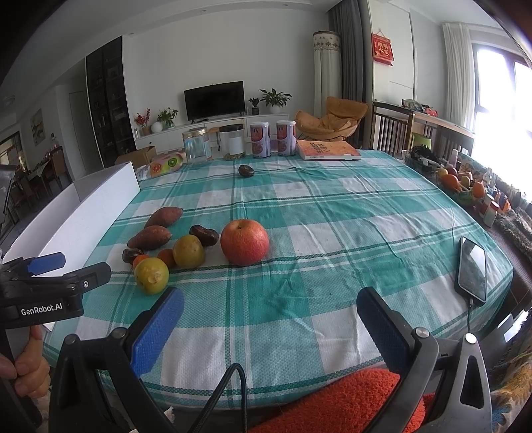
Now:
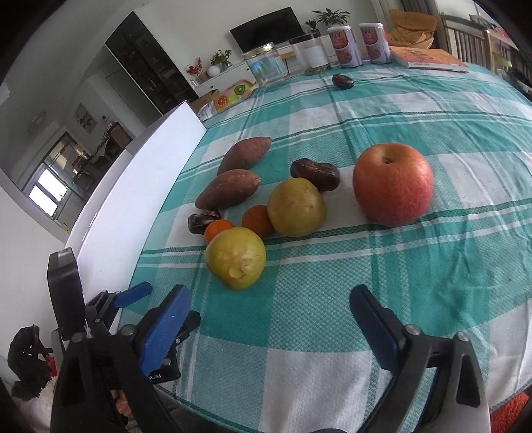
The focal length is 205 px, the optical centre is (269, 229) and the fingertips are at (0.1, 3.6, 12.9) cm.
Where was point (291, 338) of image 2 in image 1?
[179, 321]
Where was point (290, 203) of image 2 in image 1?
[184, 247]
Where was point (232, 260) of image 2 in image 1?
[150, 272]
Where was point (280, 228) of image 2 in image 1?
[178, 261]
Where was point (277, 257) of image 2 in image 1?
[175, 280]
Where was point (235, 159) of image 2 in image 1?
[158, 219]
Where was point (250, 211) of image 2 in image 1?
[162, 251]
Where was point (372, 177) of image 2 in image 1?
[227, 237]
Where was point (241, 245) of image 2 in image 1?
[156, 266]
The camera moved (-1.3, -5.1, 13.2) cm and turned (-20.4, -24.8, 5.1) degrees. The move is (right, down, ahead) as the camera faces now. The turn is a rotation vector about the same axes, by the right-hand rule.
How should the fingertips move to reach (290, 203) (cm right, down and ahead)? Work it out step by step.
In image 1: (184, 247)
Lens distortion: too large to triangulate
Depth by eye ~ 15.1 cm
Right of the camera = (x - centre x) * depth / focal length = (290 - 269) * 15.1 / 205 = 1.5 cm
Down from the camera = (y - centre y) * depth / focal length = (203 - 229) * 15.1 / 205 = -1.9 cm
From the fingertips = (right, down, depth) - fingertips = (1.5, -1.9, 15.1) - (0.1, 3.6, 12.9) = (1.4, -5.5, 2.2) cm
Between the fingers? no
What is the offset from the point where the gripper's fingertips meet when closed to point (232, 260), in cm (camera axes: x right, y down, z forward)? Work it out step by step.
In image 1: (150, 272)
Lens distortion: too large to triangulate
Depth by eye ~ 14.9 cm
Right of the camera = (x - centre x) * depth / focal length = (232 - 269) * 14.9 / 205 = -2.7 cm
Down from the camera = (y - centre y) * depth / focal length = (260 - 229) * 14.9 / 205 = 2.3 cm
From the fingertips = (right, down, depth) - fingertips = (-2.7, 2.3, 14.9) - (0.1, 3.6, 12.9) = (-2.8, -1.3, 2.0) cm
Between the fingers? no
